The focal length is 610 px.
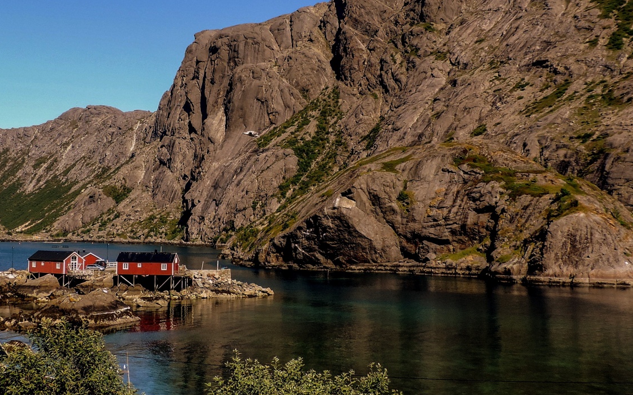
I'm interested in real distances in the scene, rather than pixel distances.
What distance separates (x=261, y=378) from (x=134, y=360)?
4256 cm

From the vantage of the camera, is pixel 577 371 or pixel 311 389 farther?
pixel 577 371

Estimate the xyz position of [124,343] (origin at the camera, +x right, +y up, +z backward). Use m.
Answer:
(-23.39, -17.75, -72.20)

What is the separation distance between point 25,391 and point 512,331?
69504 millimetres

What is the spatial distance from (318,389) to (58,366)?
10924 millimetres

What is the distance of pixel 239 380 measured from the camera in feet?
85.7

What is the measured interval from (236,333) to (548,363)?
37.2 meters

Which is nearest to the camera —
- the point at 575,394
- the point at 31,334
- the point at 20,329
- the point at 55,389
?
the point at 55,389

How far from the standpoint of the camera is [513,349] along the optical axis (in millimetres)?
71399

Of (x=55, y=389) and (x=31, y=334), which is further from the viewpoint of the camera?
(x=31, y=334)

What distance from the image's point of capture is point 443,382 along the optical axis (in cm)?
5654

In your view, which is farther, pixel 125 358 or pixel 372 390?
pixel 125 358

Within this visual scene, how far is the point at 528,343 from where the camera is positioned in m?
74.9

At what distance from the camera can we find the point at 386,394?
30.0m

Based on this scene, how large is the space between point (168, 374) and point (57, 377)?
116 feet

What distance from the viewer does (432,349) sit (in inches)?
2795

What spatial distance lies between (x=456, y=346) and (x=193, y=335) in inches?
1282

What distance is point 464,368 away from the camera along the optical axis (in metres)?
62.3

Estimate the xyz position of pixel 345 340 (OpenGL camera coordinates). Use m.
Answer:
(3.30, -17.58, -76.15)

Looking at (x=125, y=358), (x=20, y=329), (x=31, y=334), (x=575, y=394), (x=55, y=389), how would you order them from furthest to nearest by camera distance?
(x=20, y=329) → (x=125, y=358) → (x=575, y=394) → (x=31, y=334) → (x=55, y=389)

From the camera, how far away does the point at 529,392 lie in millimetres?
54482

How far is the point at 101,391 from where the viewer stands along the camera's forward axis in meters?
24.6

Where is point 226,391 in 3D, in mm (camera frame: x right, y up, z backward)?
(-3948, -8392, -26258)
